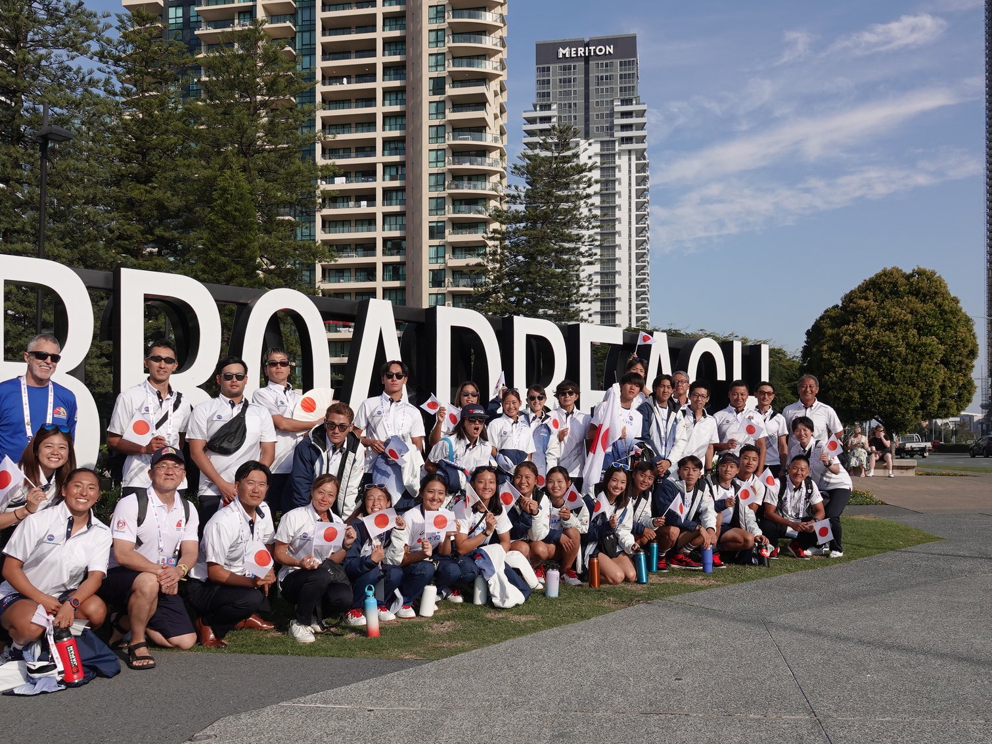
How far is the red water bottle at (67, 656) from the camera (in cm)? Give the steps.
Opposite edges: (61, 627), (75, 685)
Actual size ≈ 33.0 cm
Apparent size = √((75 - 61)² + (685 - 627)²) = 60 px
Focal length ≈ 860 px
Depth = focal length · actual size / apparent size = 860 · 33.0 / 60 = 473.0 cm
